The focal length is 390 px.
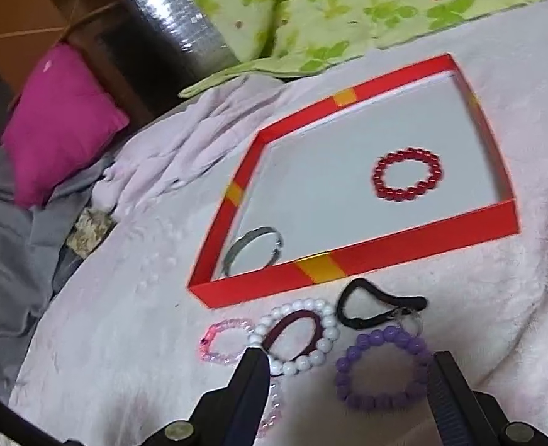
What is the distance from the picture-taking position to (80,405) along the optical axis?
0.374 m

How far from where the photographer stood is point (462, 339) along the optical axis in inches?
7.29

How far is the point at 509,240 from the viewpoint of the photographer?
21.1 cm

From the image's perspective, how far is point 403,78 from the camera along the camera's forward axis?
41.4 centimetres

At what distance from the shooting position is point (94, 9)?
960mm

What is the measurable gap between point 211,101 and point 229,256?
1.340 ft

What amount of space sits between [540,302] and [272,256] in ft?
0.705

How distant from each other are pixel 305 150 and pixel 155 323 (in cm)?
25.6

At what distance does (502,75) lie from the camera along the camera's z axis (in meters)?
0.352

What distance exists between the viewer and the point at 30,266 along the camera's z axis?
77.6 centimetres

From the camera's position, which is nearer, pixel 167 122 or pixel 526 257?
pixel 526 257

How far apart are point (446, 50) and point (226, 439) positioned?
56.2 cm

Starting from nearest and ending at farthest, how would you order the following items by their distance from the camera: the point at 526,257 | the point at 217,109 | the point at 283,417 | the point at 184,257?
the point at 526,257
the point at 283,417
the point at 184,257
the point at 217,109

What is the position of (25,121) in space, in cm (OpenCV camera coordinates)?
(-69.8, -28.8, 88.4)

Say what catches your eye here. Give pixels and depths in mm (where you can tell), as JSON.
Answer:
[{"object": "pink-and-clear bead bracelet", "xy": [224, 344]}, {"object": "purple bead bracelet", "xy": [384, 368]}, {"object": "shallow red box", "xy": [418, 239], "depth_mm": 232}, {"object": "white bead bracelet", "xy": [301, 337]}, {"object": "red bead bracelet", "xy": [407, 175]}, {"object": "black band", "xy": [376, 303]}]

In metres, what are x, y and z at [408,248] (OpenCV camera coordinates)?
(0.086, 0.016, 0.239)

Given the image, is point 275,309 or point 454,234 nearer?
point 454,234

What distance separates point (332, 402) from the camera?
20.7cm
